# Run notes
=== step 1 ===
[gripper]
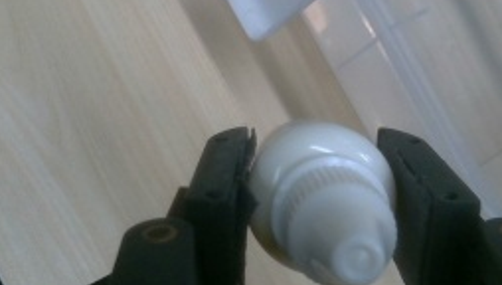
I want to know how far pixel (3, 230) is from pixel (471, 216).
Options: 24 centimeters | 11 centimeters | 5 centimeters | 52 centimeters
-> 24 centimeters
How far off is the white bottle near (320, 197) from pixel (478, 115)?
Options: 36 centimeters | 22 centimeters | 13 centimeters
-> 22 centimeters
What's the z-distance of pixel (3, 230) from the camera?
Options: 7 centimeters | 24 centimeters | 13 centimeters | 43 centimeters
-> 24 centimeters
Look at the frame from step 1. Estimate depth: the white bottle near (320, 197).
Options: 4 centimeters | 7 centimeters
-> 7 centimeters
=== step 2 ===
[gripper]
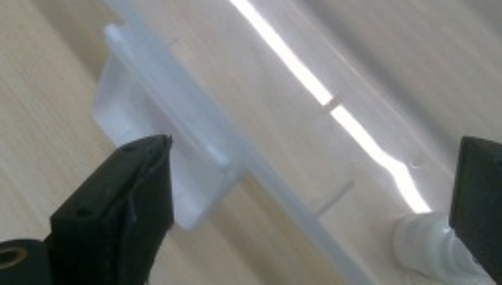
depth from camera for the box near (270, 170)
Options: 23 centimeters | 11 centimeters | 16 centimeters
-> 23 centimeters
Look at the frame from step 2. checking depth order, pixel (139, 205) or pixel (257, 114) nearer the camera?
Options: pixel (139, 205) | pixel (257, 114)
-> pixel (139, 205)
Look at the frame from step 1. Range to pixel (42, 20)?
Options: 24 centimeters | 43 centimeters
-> 24 centimeters
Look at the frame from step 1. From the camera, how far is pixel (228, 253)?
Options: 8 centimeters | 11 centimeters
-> 8 centimeters
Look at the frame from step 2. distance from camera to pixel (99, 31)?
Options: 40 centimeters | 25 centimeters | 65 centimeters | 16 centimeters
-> 25 centimeters
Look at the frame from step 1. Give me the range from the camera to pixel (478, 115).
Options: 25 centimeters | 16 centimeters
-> 25 centimeters
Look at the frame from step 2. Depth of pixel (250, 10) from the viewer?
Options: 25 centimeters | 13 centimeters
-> 25 centimeters
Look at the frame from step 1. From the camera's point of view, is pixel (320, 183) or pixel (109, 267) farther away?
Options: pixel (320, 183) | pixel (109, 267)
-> pixel (109, 267)
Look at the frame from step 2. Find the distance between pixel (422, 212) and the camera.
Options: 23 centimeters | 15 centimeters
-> 23 centimeters
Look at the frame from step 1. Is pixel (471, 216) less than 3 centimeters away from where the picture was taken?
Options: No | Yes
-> No
